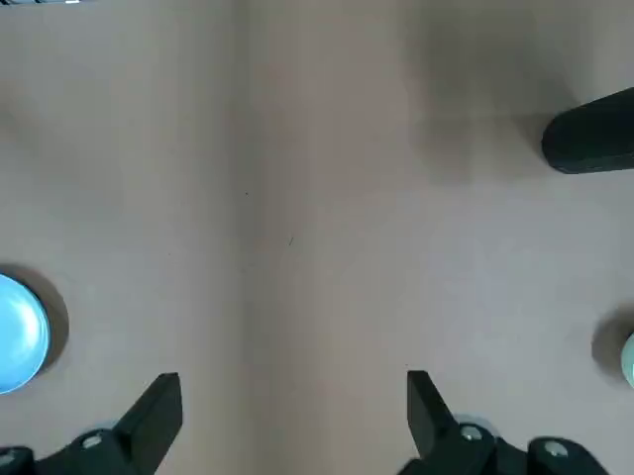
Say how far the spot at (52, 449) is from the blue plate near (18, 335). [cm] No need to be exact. 20 cm
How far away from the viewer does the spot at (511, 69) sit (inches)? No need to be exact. 23 in
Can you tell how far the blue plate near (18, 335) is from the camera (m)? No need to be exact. 0.60 m
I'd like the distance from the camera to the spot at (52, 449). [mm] 632 mm
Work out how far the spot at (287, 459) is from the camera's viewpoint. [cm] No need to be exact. 63 cm
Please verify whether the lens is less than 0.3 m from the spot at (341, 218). no
